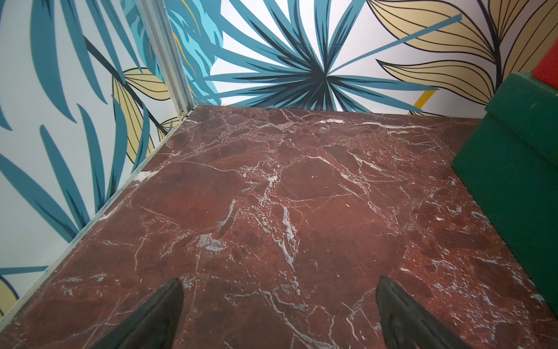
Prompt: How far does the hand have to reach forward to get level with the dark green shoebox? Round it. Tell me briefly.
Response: To be level with the dark green shoebox, the gripper must still advance 5 inches.

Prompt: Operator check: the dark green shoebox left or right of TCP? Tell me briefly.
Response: With the gripper as reference, the dark green shoebox sits to the right.

